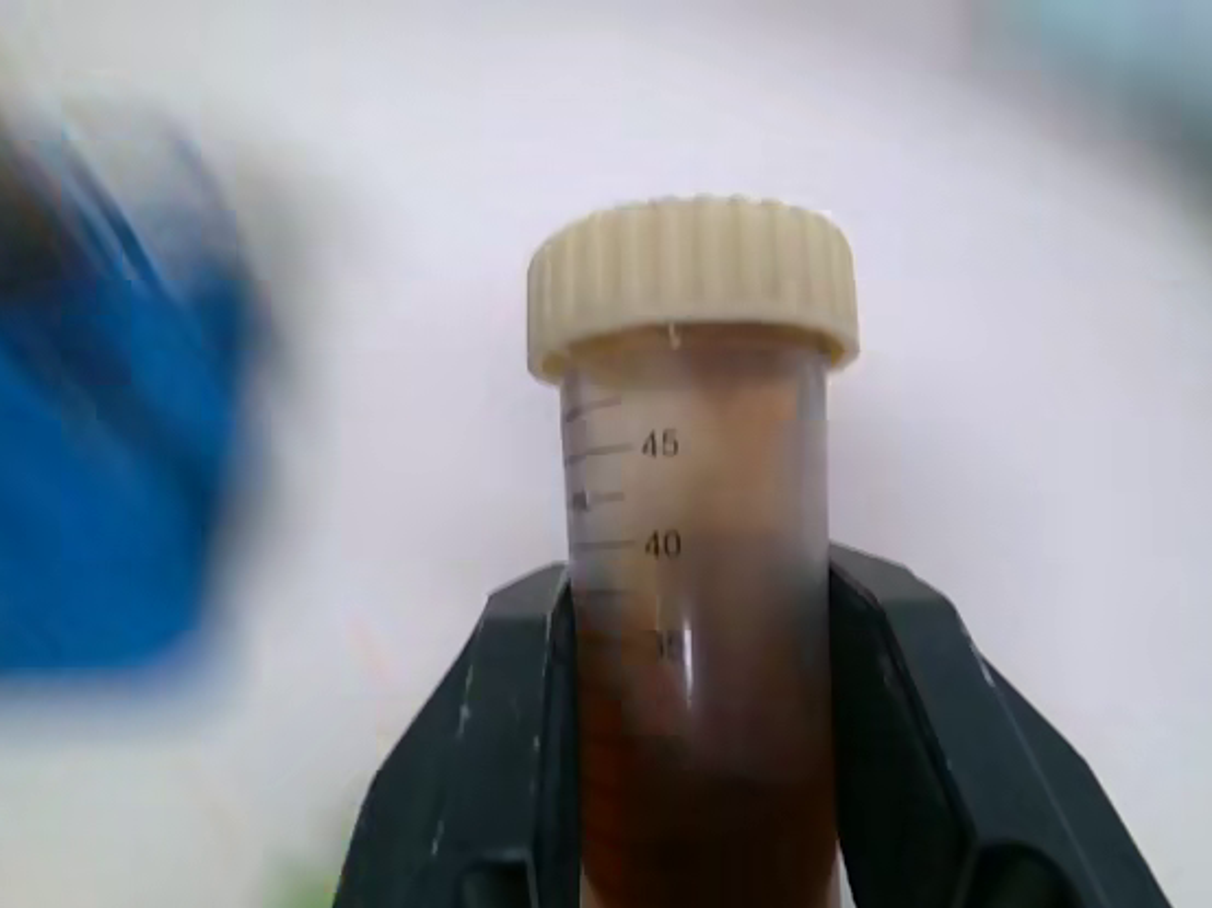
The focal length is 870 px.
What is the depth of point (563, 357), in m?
0.086
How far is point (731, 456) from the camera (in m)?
0.079
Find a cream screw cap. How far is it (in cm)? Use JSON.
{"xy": [720, 261], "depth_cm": 7.8}
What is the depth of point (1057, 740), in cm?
6.4
